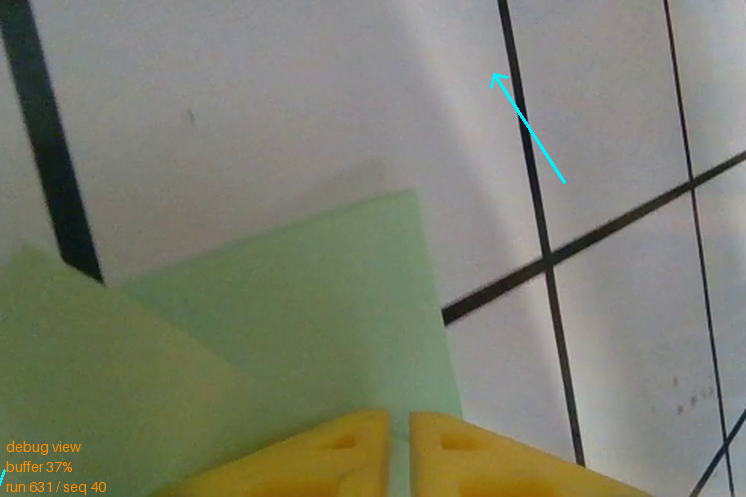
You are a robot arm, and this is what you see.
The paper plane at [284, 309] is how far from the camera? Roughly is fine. approx. 0.09 m
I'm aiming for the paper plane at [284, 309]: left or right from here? left
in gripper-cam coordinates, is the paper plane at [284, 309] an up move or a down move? up
